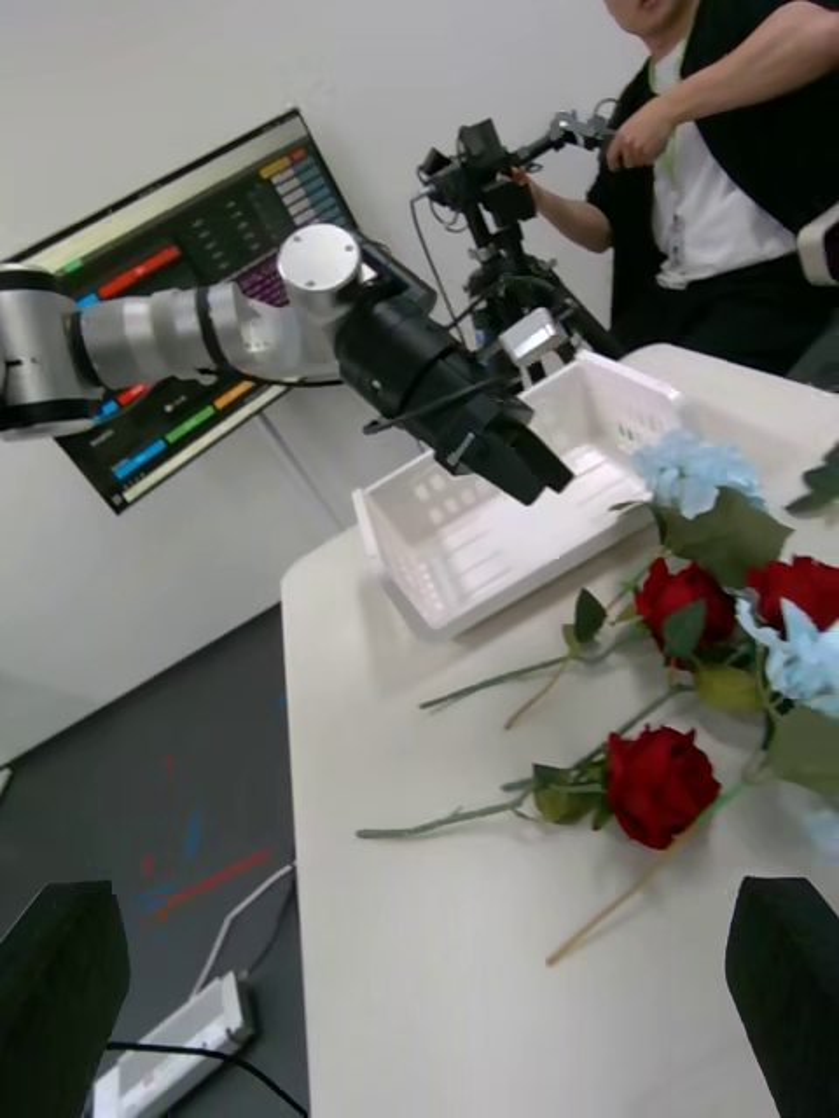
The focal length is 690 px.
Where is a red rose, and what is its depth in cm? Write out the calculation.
Pixel: (659, 786)
Endpoints: (664, 727), (664, 848)
Apparent size = 848 − 727 = 121 px
Actual size ≈ 7.8 cm
Distance from the camera = focal length × actual size ÷ apparent size = 690 × 7.8 ÷ 121 = 44.5 cm
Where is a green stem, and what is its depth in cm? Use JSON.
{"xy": [511, 806], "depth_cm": 54.2}
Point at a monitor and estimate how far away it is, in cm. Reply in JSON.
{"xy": [236, 212], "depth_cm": 191.3}
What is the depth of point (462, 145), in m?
0.996
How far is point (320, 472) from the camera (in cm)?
253.3
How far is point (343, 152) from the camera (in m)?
2.104
